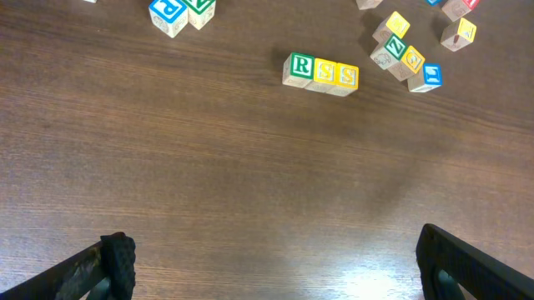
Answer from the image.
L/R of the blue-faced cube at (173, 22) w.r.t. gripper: left
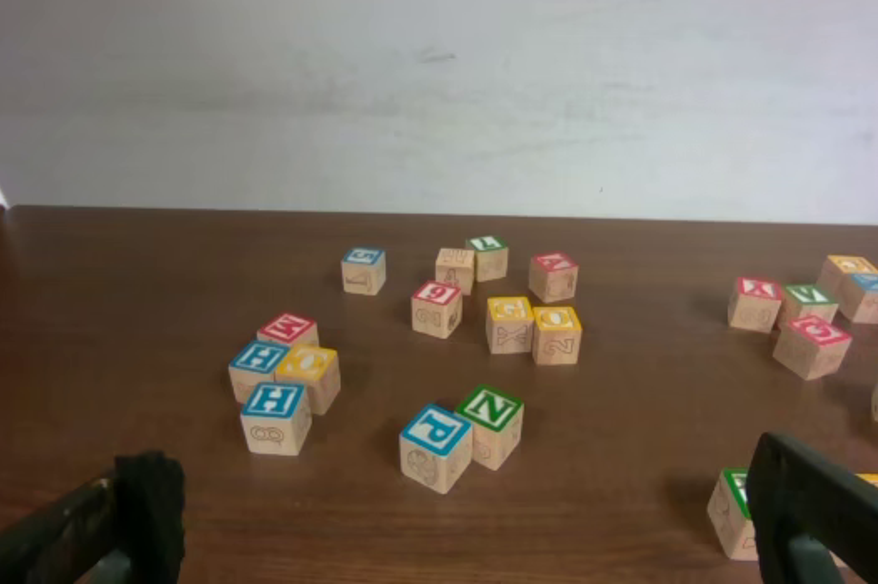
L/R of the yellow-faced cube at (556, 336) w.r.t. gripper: right
